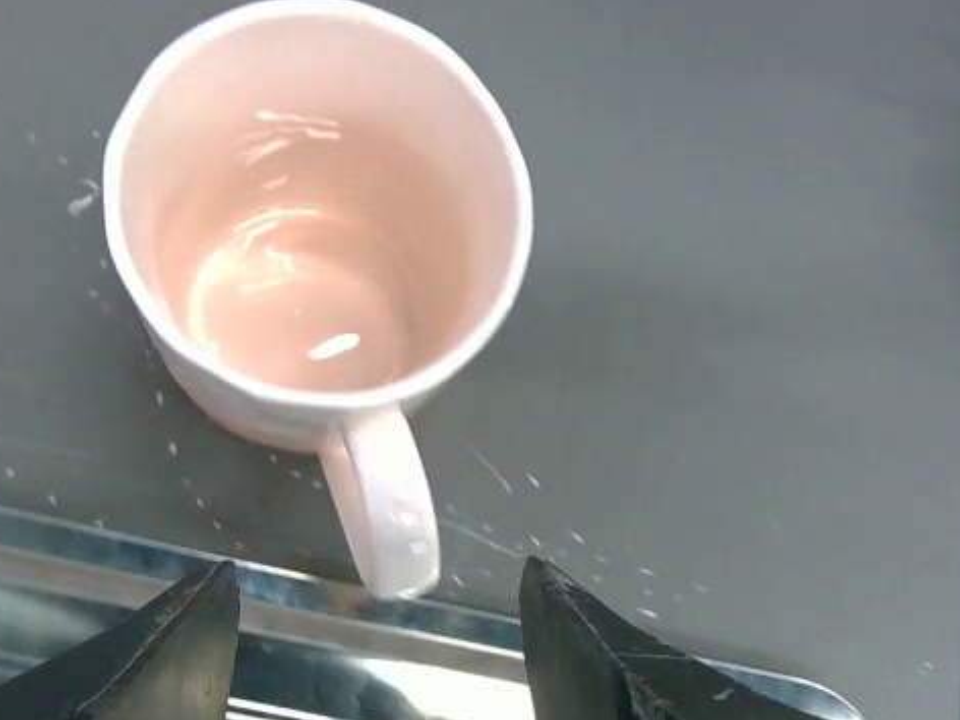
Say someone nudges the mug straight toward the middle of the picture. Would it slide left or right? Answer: right
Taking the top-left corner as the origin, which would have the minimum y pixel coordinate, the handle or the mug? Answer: the mug
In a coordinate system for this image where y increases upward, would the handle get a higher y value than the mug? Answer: no
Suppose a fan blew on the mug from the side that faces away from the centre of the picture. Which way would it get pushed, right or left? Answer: right
